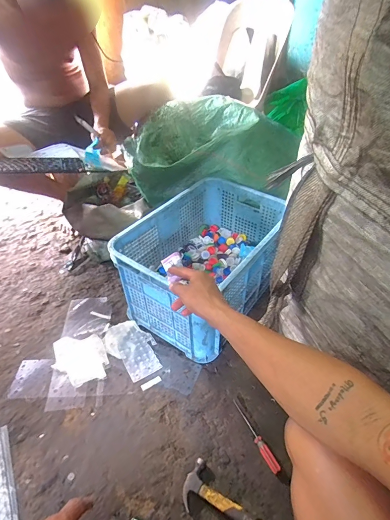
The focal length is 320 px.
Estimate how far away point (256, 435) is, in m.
0.795
